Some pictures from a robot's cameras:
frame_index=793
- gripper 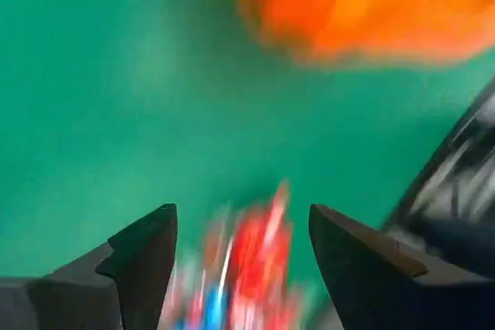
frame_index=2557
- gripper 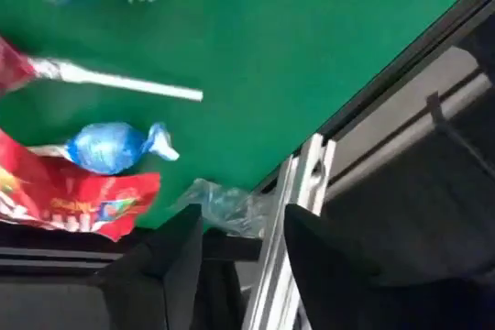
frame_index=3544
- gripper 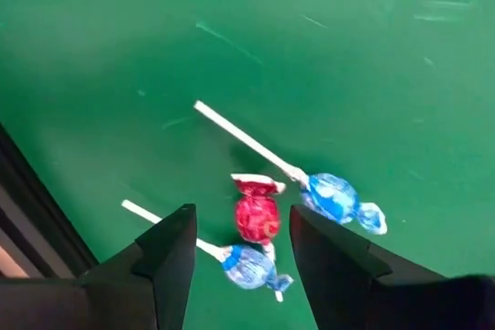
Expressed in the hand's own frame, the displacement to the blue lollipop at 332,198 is 3.4 cm to the right, 0.4 cm up and 0.9 cm forward.
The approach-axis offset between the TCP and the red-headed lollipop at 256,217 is 1.6 cm.
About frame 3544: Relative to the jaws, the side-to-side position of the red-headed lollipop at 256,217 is 0.5 cm to the right.
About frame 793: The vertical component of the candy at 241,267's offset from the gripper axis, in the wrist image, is 13.3 cm down.
